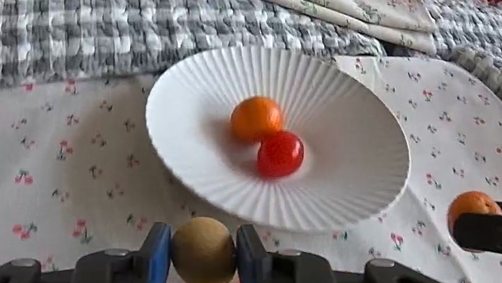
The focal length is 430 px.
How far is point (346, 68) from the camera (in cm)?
44.0
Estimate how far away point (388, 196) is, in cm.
28.4
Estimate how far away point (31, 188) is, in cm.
29.9
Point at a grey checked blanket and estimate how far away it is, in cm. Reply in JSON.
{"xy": [10, 0], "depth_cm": 38.7}
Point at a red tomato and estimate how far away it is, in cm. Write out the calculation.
Pixel: (280, 154)
Edge pixels: (257, 155), (304, 155)
Apparent size = 304 - 257 = 47 px
Real size ≈ 3.7 cm
Distance from the camera = focal length × real size / apparent size = 430 × 3.7 / 47 = 33.9 cm
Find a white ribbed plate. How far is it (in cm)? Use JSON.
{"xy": [353, 201], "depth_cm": 29.1}
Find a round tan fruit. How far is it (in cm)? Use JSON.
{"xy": [203, 252], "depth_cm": 13.2}
